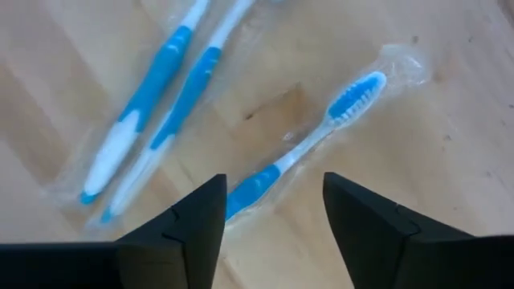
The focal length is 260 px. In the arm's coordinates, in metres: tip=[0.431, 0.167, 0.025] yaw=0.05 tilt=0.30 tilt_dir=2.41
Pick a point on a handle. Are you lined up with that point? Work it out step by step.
Handle: at (254, 187)
Spot straight below the gripper: (287, 170)
Gap right in the image ≈ -0.017 m
Gap up in the image ≈ -0.009 m
Image right, in the arm's axes = (cos(yaw), sin(yaw)) = (cos(0.05), sin(0.05)) = (0.999, 0.050)
Image up, in the arm's axes = (-sin(yaw), cos(yaw)) = (-0.050, 0.999)
Move = gap right × image right + gap up × image up = -0.017 × (0.999, 0.050) + (-0.009) × (-0.050, 0.999) = (-0.017, -0.010) m
Target = tip + move = (0.431, 0.167) + (-0.017, -0.010) = (0.414, 0.157) m
Length of the move = √((-0.017)² + (-0.010)²) = 0.01972 m
Lined up (within 0.02 m)? 0.01972 < 0.02, so yes
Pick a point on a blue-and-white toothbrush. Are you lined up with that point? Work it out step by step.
Blue-and-white toothbrush: at (145, 165)
Spot straight below the gripper: (287, 170)
Gap right in the image ≈ -0.077 m
Gap up in the image ≈ 0.000 m
Image right, in the arm's axes = (cos(yaw), sin(yaw)) = (cos(0.05), sin(0.05)) = (0.999, 0.050)
Image up, in the arm's axes = (-sin(yaw), cos(yaw)) = (-0.050, 0.999)
Move = gap right × image right + gap up × image up = -0.077 × (0.999, 0.050) + 0.000 × (-0.050, 0.999) = (-0.077, -0.004) m
Target = tip + move = (0.431, 0.167) + (-0.077, -0.004) = (0.354, 0.163) m
Length of the move = √((-0.077)² + (-0.004)²) = 0.077 m
Lined up (within 0.02 m)? 0.077 ≥ 0.02, so no
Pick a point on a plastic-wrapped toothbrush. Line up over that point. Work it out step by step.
Plastic-wrapped toothbrush: at (400, 64)
Spot straight below the gripper: (287, 170)
Gap right in the image ≈ 0.051 m
Gap up in the image ≈ 0.053 m
Image right, in the arm's axes = (cos(yaw), sin(yaw)) = (cos(0.05), sin(0.05)) = (0.999, 0.050)
Image up, in the arm's axes = (-sin(yaw), cos(yaw)) = (-0.050, 0.999)
Move = gap right × image right + gap up × image up = 0.051 × (0.999, 0.050) + 0.053 × (-0.050, 0.999) = (0.048, 0.055) m
Target = tip + move = (0.431, 0.167) + (0.048, 0.055) = (0.479, 0.222) m
Length of the move = √(0.048² + 0.055²) = 0.073 m
Lined up to begin with (within 0.02 m)? 0.073 ≥ 0.02, so no
